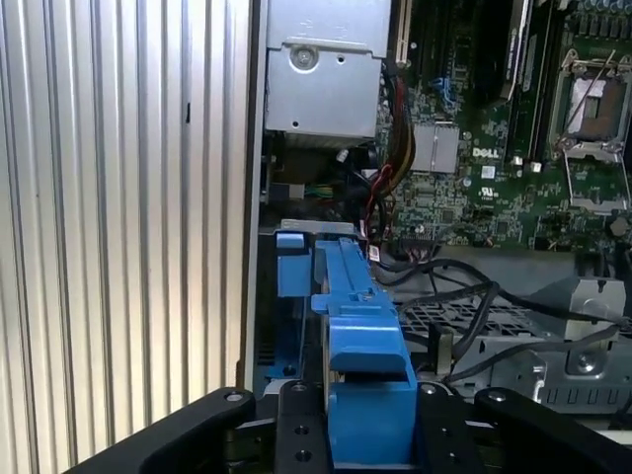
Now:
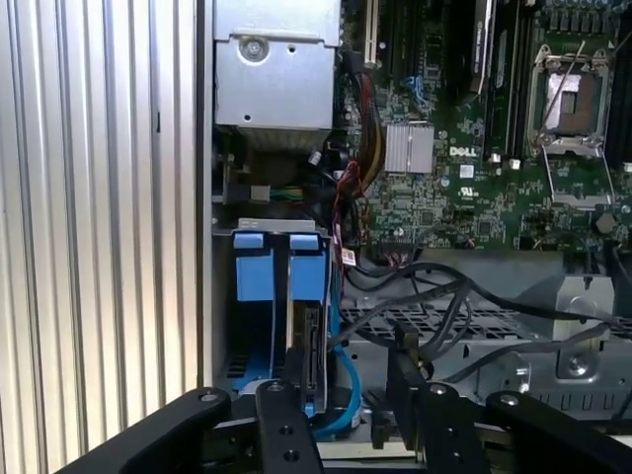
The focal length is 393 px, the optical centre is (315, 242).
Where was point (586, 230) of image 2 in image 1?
[599, 232]
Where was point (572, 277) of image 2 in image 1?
[586, 281]
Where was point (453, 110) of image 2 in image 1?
[479, 112]
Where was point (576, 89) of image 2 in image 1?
[600, 94]
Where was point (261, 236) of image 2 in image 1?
[301, 236]
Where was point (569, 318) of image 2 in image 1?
[581, 319]
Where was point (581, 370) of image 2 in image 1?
[589, 367]
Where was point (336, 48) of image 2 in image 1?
[382, 59]
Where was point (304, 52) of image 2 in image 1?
[352, 62]
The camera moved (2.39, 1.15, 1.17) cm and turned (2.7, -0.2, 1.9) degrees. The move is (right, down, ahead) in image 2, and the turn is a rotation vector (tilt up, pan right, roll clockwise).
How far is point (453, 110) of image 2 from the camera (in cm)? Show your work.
Same point in image 1: (479, 112)
Lens distortion: small
Corrected for the turn = (479, 112) rotated by (-2.7, 0.2, -1.9) degrees = (474, 127)
Disparity in x = 474 - 453 = 21 px
Pixels from centre = 474 - 315 = 159 px
Depth = (focal length * move right - pixels from centre * move ahead) / disparity = (393 * 2.39 - 159 * 1.17) / 21 = (939.27 - 186.03) / 21 = 753.24 / 21 = 35.9 cm
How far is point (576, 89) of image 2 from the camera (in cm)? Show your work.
Same point in image 1: (600, 94)
Lens distortion: small
Corrected for the turn = (600, 94) rotated by (-2.7, 0.2, -1.9) degrees = (593, 105)
Disparity in x = 593 - 576 = 17 px
Pixels from centre = 593 - 315 = 278 px
Depth = (focal length * move right - pixels from centre * move ahead) / disparity = (393 * 2.39 - 278 * 1.17) / 17 = (939.27 - 325.26) / 17 = 614.01 / 17 = 36.1 cm
